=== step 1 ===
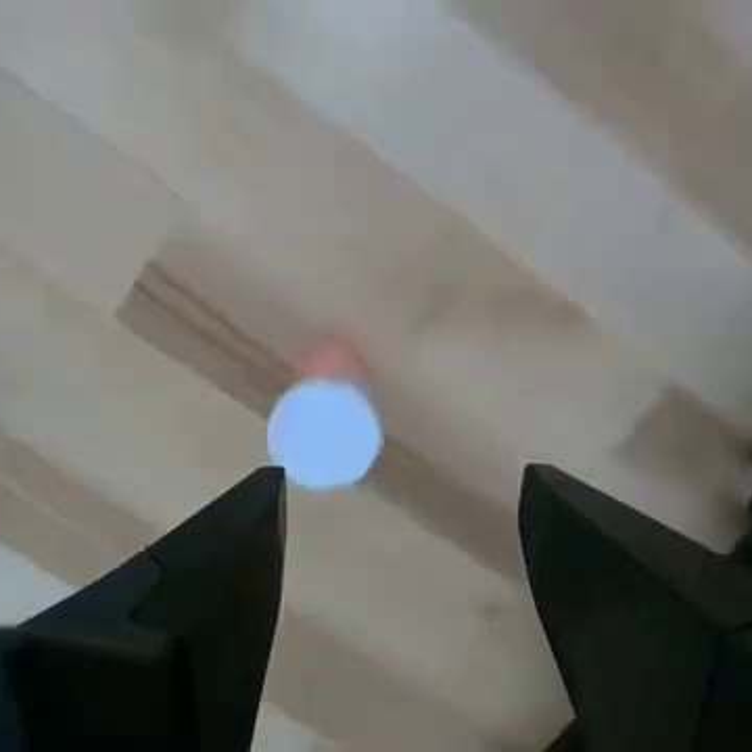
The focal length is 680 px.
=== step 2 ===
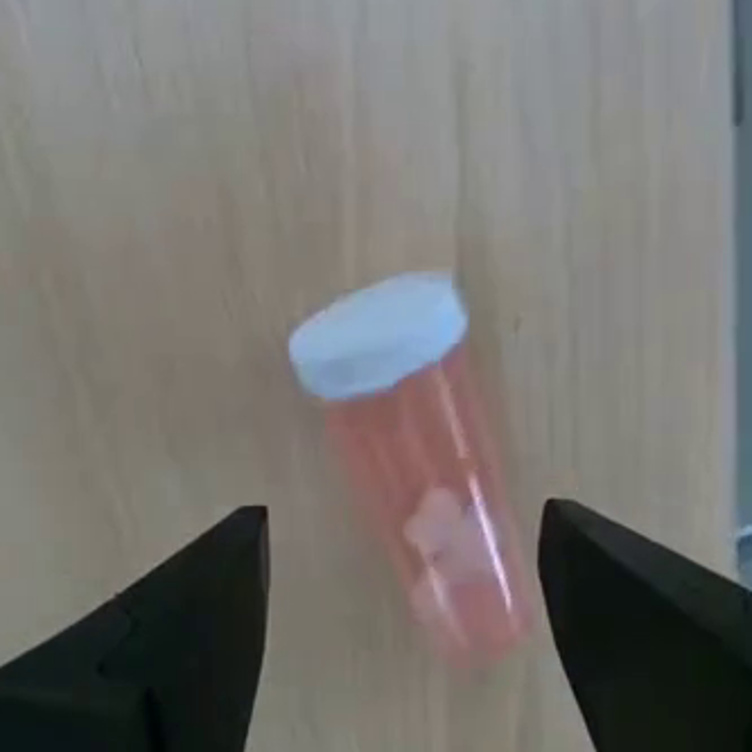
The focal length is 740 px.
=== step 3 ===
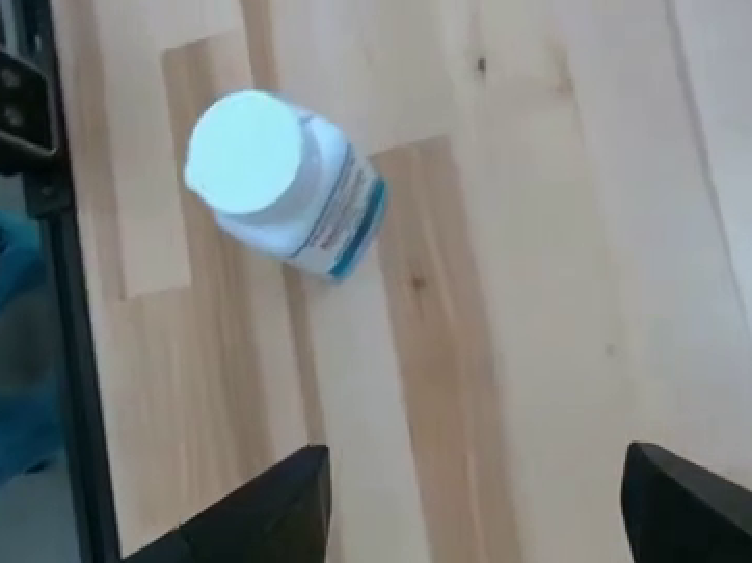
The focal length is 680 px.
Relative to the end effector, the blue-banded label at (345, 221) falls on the left.
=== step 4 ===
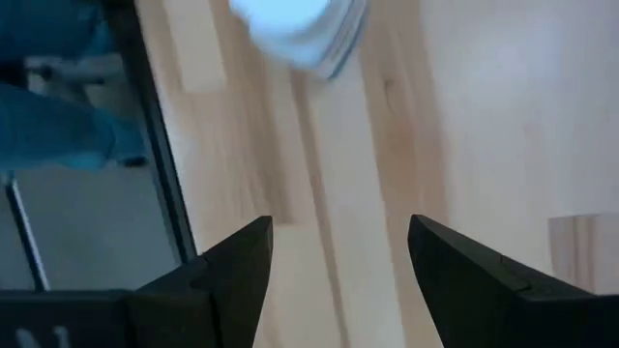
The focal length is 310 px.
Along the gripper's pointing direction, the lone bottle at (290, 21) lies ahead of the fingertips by 3 centimeters.
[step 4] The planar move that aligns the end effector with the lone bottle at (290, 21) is 2 centimeters to the left and 7 centimeters up.
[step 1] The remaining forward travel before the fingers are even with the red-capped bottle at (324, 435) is 5 centimeters.
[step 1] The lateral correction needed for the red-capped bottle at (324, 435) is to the left.
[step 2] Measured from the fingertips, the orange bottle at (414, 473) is 2 centimeters away.
